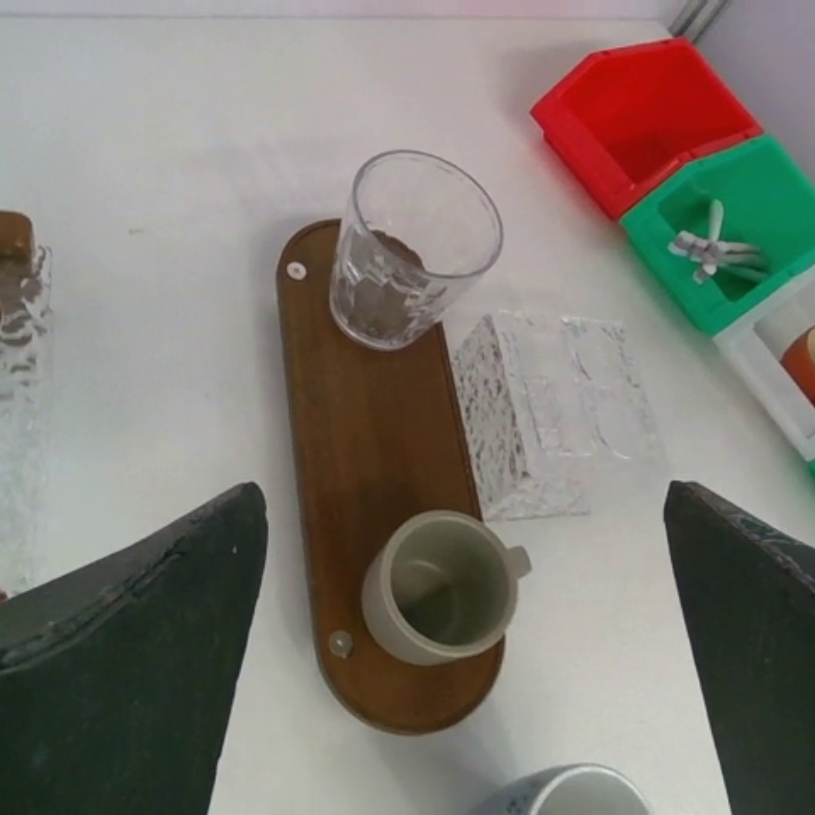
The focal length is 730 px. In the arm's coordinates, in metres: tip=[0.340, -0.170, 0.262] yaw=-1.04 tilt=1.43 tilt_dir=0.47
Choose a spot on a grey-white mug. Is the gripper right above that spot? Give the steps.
Grey-white mug: at (437, 590)
Spot straight below the gripper: (258, 695)
Offset right in the image ≈ 0.079 m
Offset up in the image ≈ 0.052 m
Image right, in the arm's axes = (cos(yaw), sin(yaw)) = (cos(-1.04), sin(-1.04)) = (0.506, -0.862)
Image up, in the arm's axes = (-sin(yaw), cos(yaw)) = (0.862, 0.506)
Move = offset right × image right + offset up × image up = 0.079 × (0.506, -0.862) + 0.052 × (0.862, 0.506) = (0.085, -0.042) m
Target = tip + move = (0.340, -0.170) + (0.085, -0.042) = (0.425, -0.212) m
Distance to move = √(0.085² + (-0.042)²) = 0.095 m
Lined up (within 0.02 m)? 0.095 ≥ 0.02, so no
